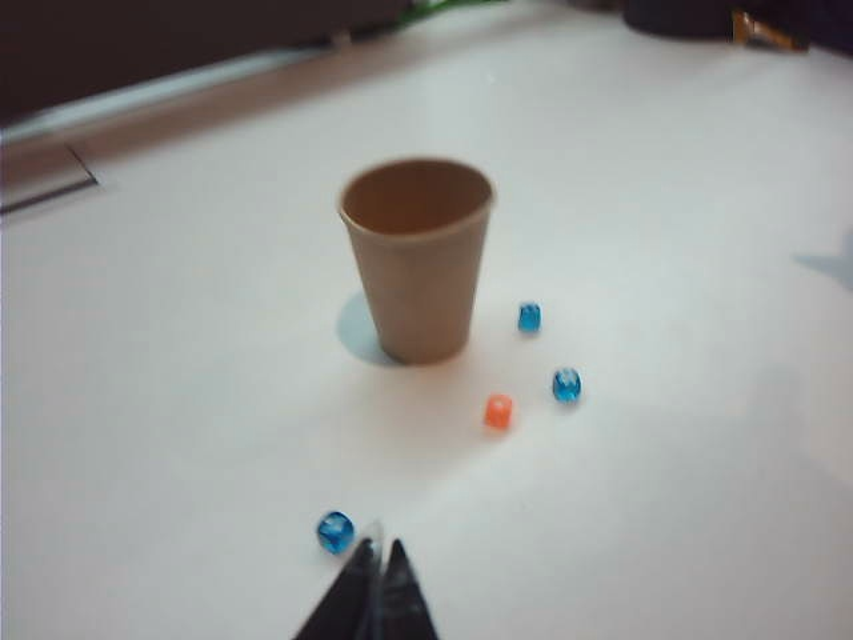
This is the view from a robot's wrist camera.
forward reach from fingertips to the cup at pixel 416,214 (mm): 250
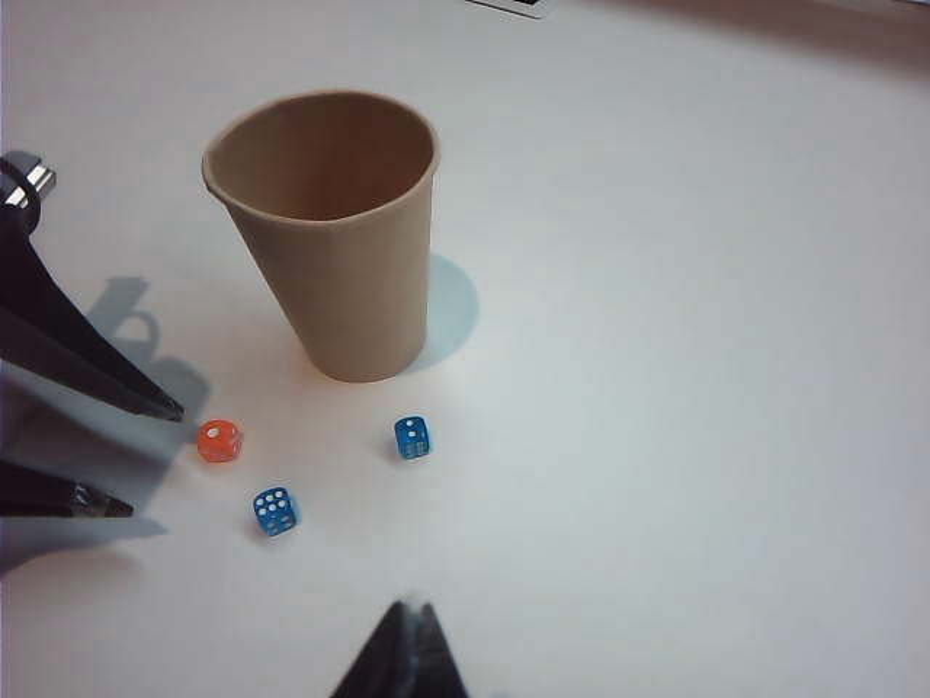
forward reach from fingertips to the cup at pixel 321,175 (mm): 193
